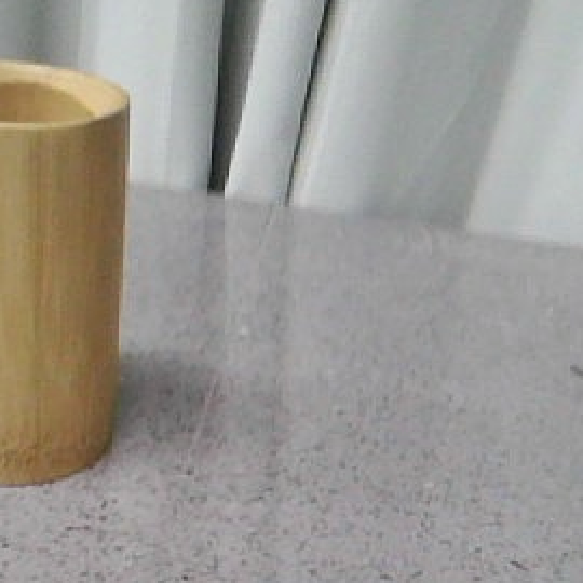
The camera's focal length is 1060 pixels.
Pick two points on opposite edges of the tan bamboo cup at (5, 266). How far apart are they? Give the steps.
Physical span: about 15.0 cm
Endpoints: (5, 61), (5, 484)
Span in the image = 484 - 61 = 423 px
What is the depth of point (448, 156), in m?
0.695
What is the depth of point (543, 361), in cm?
52.0
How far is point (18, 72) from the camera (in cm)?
37.9
